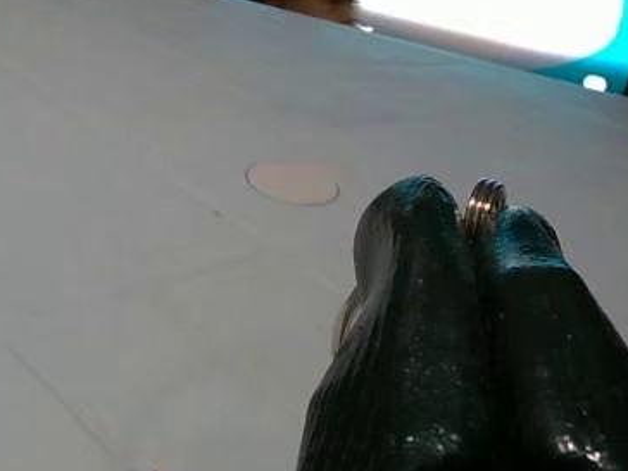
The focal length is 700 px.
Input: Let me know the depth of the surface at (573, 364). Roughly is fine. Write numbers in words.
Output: Six centimetres.
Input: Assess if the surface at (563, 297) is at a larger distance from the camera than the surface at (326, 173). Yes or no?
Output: No.
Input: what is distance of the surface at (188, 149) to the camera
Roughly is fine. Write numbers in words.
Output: Thirty-seven centimetres.
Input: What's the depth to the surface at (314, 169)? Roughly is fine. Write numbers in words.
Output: Thirty-eight centimetres.
